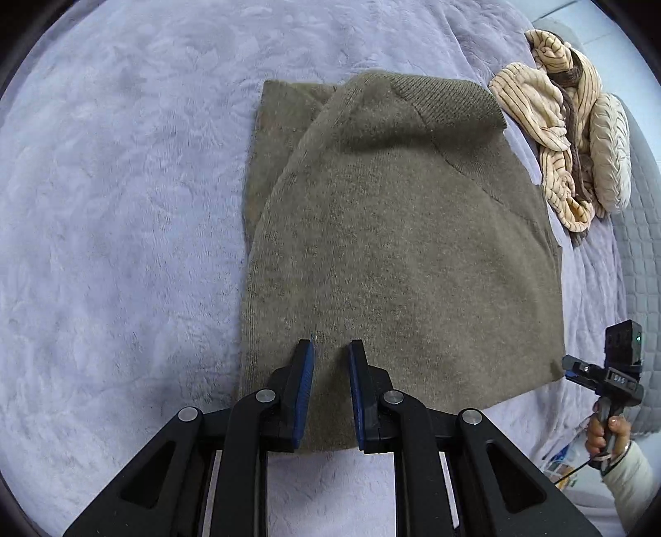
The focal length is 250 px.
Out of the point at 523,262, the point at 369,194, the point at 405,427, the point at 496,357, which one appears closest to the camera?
the point at 405,427

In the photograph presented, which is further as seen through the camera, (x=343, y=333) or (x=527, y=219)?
(x=527, y=219)

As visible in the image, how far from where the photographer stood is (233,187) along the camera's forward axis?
12.6 cm

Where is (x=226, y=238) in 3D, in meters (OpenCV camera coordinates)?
(-0.055, -0.022, 0.124)

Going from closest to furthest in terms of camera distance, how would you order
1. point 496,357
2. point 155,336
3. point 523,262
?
point 155,336 → point 496,357 → point 523,262

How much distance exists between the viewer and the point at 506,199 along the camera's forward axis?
0.22 metres

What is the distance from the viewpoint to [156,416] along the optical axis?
0.329 feet

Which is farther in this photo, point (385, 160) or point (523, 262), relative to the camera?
point (523, 262)

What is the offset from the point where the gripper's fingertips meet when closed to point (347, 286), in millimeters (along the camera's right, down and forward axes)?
(9, -32, 6)

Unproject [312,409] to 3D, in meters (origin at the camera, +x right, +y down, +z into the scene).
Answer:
(-0.010, 0.067, 0.121)

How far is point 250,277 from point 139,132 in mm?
119

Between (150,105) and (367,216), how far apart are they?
0.16 m

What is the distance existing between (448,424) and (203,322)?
0.12 metres

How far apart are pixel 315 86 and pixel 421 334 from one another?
7.20 inches

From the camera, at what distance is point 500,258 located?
0.20 meters

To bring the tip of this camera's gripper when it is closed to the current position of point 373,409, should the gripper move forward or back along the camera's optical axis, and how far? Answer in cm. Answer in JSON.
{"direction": "back", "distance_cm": 5.9}

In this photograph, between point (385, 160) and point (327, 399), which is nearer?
point (327, 399)

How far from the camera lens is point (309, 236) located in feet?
0.42

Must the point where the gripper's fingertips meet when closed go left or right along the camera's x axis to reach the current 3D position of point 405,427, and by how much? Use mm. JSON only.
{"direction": "right", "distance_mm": 21}

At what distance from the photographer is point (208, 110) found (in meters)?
0.12

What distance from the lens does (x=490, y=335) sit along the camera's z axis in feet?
0.61

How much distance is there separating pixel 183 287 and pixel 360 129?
136mm

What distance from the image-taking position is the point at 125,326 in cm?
9.9

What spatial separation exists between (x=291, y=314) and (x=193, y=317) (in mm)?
50

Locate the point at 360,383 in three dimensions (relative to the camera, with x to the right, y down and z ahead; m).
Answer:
(0.010, 0.036, 0.084)

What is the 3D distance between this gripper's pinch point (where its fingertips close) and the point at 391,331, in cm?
3.9

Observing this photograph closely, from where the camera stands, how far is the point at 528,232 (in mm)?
238
